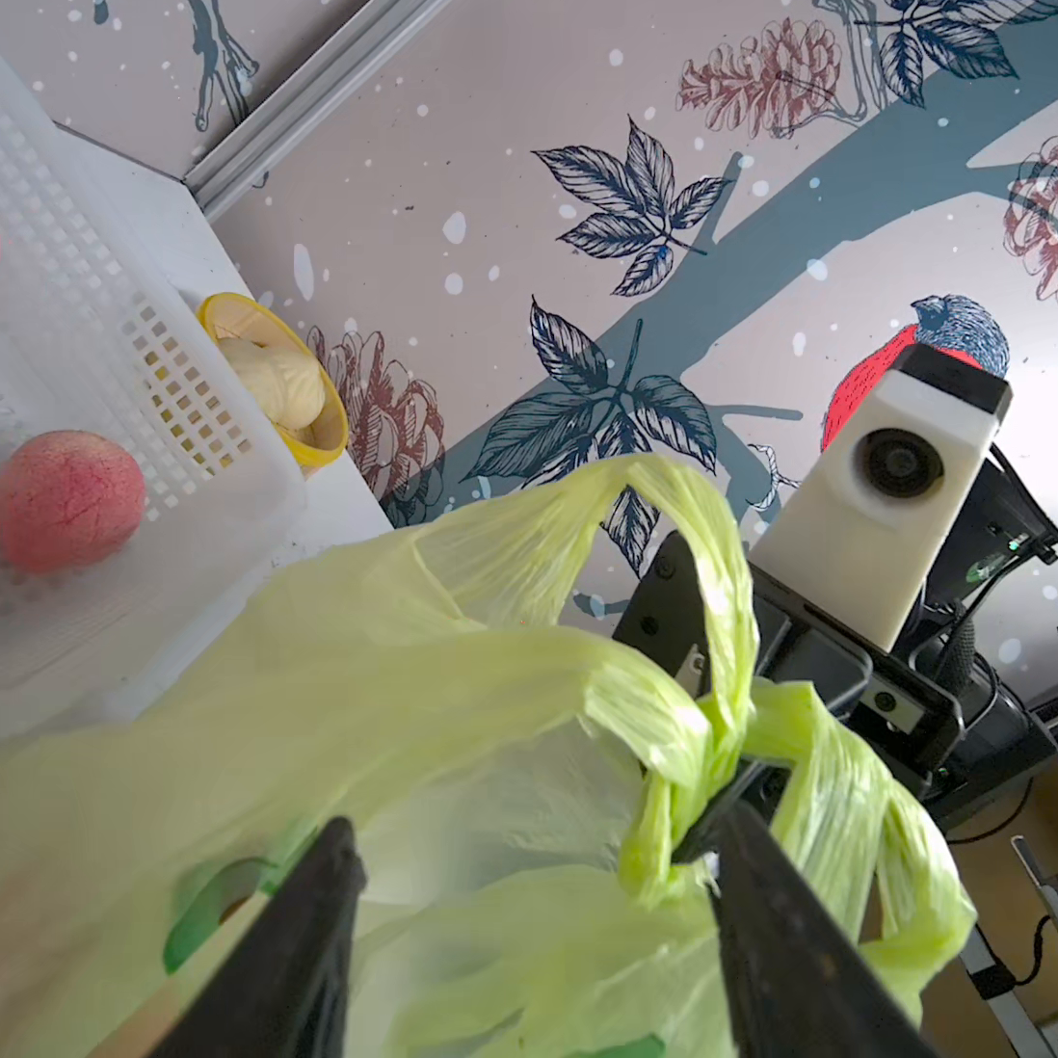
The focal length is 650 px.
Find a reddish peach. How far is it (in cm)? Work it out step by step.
Position in the image: (66, 500)
Endpoints: (53, 432), (78, 566)
Span in pixels = sqrt((78 - 53)^2 + (566 - 432)^2) = 136 px
Actual span: about 6.5 cm
Depth = focal length * actual span / span in pixels = 650 * 6.5 / 136 = 31.1 cm
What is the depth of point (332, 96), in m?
0.786
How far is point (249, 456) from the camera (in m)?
0.416
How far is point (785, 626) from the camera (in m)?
0.192
